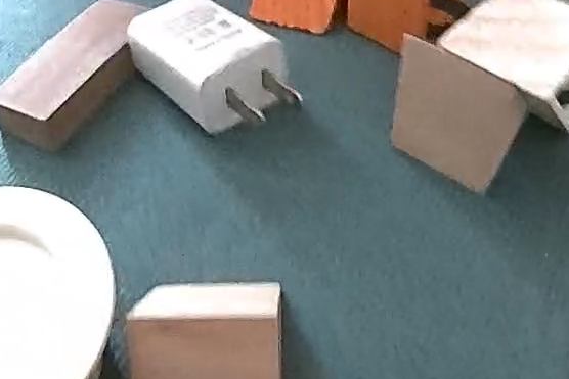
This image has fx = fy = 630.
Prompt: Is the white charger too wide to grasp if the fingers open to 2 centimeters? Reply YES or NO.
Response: YES

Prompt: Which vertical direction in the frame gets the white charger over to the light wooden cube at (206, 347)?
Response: down

